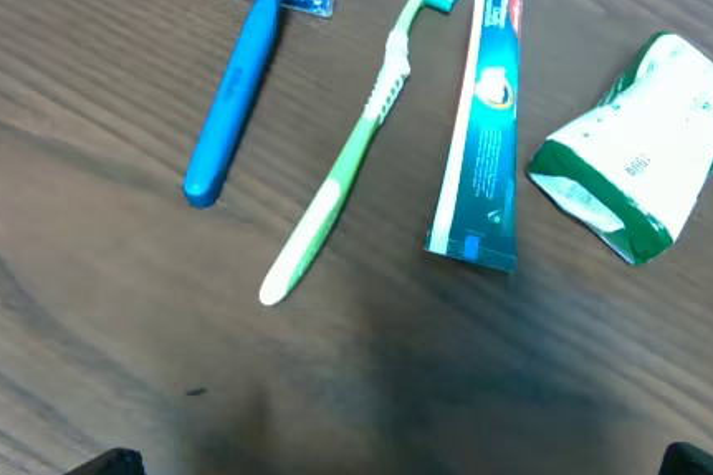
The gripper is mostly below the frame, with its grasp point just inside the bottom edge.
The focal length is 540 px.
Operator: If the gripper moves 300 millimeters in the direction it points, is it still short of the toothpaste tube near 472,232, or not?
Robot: nope
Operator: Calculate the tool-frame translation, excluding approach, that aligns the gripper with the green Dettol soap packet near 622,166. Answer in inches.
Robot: right by 3.2 inches / up by 1.1 inches
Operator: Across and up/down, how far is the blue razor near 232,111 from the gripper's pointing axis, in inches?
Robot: left by 2.2 inches / up by 1.7 inches
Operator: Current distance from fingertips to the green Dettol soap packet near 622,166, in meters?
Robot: 0.141 meters
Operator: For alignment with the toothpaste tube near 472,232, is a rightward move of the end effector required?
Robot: yep
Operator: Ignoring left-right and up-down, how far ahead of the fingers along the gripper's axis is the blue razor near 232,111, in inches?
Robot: 5.1 inches
